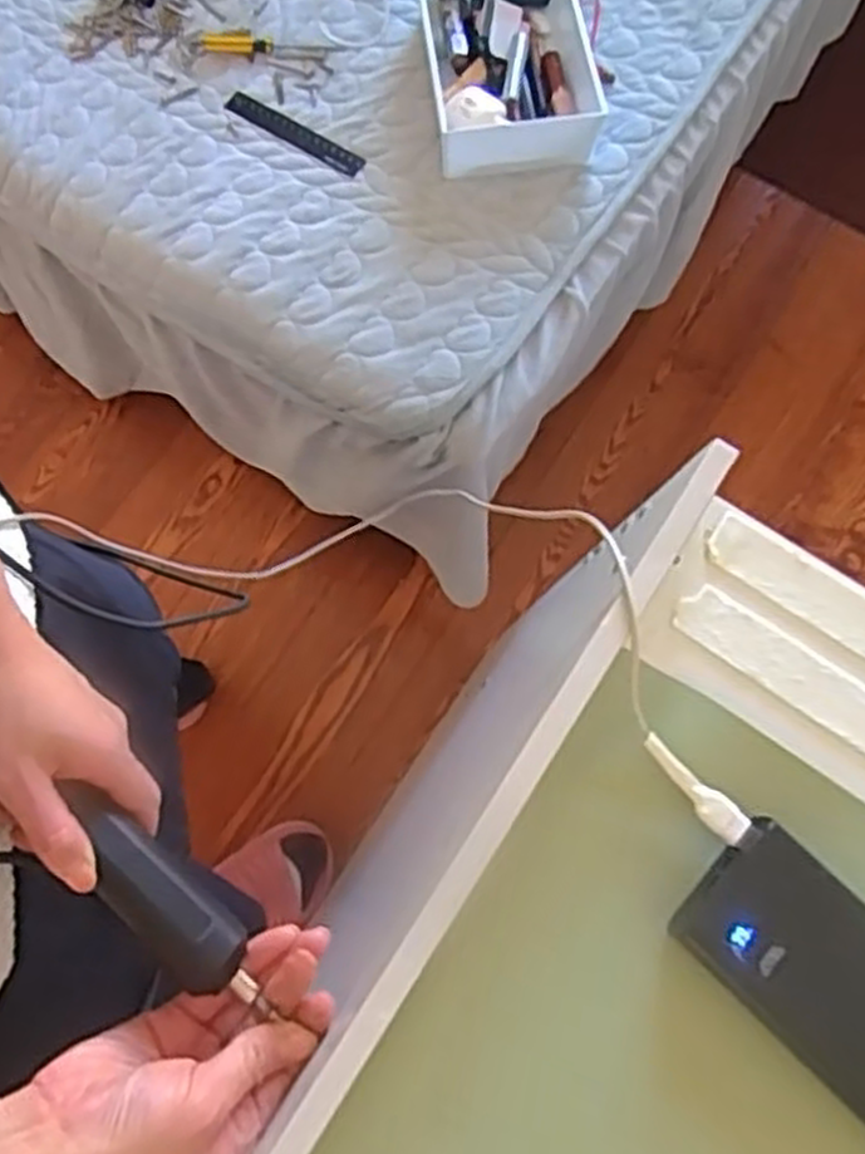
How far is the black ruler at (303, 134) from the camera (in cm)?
91.6
